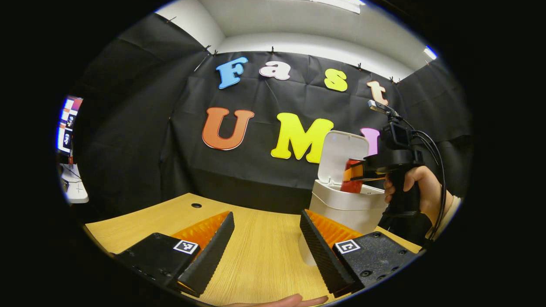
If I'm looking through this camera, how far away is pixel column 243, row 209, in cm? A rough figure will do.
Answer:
roughly 66 centimeters
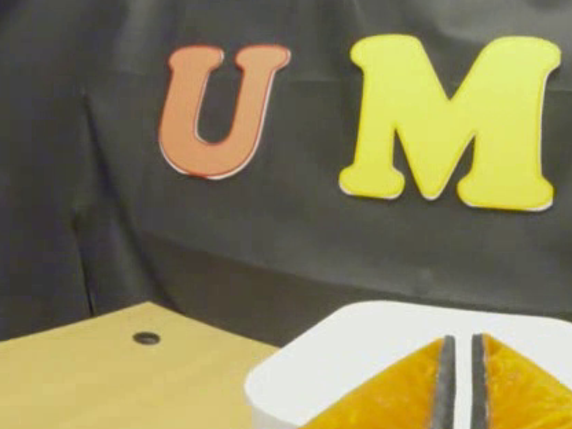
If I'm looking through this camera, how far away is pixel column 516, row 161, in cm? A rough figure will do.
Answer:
roughly 57 centimeters
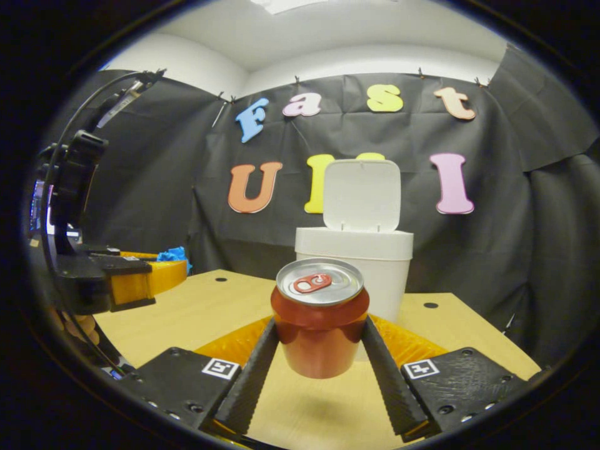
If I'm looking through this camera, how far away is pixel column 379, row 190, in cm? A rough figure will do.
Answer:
roughly 45 centimeters
